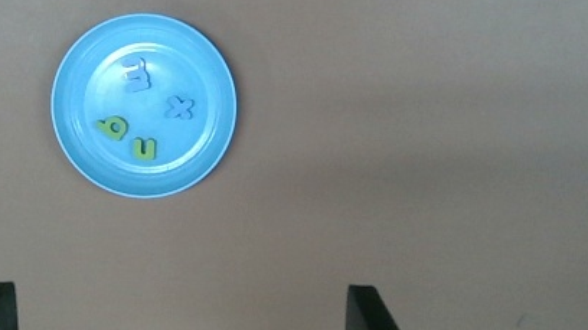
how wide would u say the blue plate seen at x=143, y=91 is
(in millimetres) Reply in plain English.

The width of the blue plate seen at x=143, y=91 is 198 millimetres.

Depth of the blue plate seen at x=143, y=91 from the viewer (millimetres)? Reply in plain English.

In camera coordinates, the blue plate seen at x=143, y=91 has a depth of 619 millimetres.

